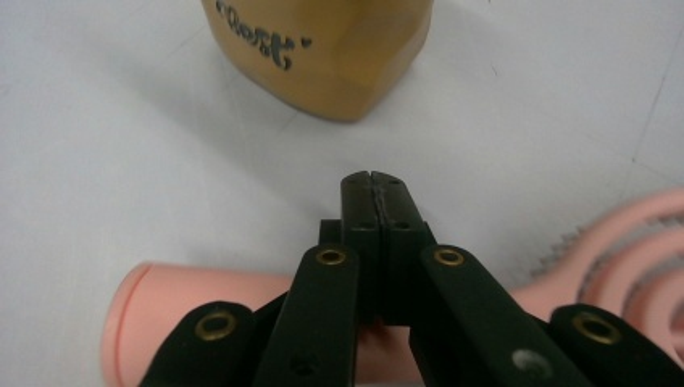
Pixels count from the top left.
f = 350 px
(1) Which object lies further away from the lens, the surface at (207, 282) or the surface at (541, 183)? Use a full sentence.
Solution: Checking the surface at (207, 282) against the surface at (541, 183), the farther from the camera turns out to be the surface at (541, 183).
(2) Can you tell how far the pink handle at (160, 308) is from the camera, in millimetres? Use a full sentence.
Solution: From the look of it, the pink handle at (160, 308) is 85 mm from the camera.
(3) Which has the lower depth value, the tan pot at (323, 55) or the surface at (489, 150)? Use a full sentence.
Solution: Of the surface at (489, 150) and the tan pot at (323, 55), the one nearer the lens is the tan pot at (323, 55).
